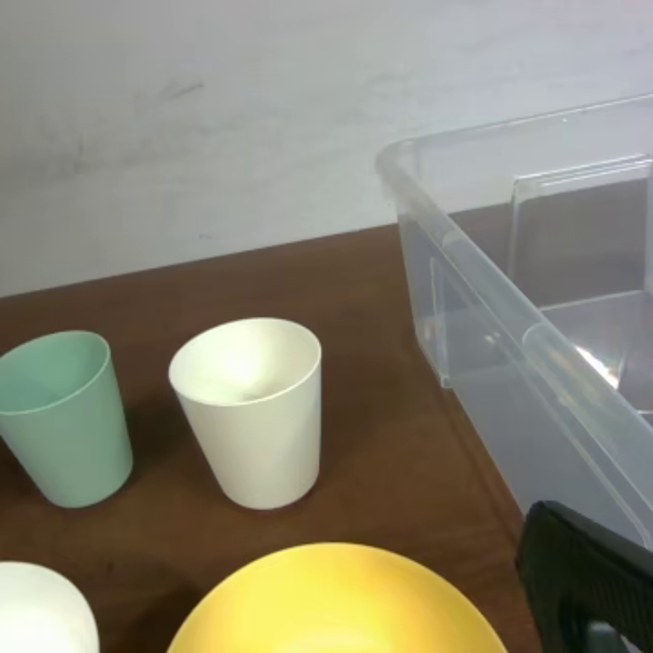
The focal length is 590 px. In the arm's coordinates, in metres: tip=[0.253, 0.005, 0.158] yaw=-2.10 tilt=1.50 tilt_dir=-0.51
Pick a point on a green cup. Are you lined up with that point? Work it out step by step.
Green cup: at (48, 387)
Spot straight below the gripper: below the image
Offset right in the image: about -0.147 m
Offset up in the image: about 0.231 m
Image right, in the arm's axes = (cos(yaw), sin(yaw)) = (cos(-2.10), sin(-2.10)) = (-0.505, -0.863)
Image up, in the arm's axes = (-sin(yaw), cos(yaw)) = (0.863, -0.505)
Move = offset right * image right + offset up * image up = -0.147 * (-0.505, -0.863) + 0.231 * (0.863, -0.505) = (0.274, 0.010) m
New position = tip + move = (0.253, 0.005) + (0.274, 0.010) = (0.527, 0.015) m
Length of the move = sqrt(0.274^2 + 0.010^2) = 0.274 m
Lined up (within 0.02 m)? 0.274 >= 0.02, so no
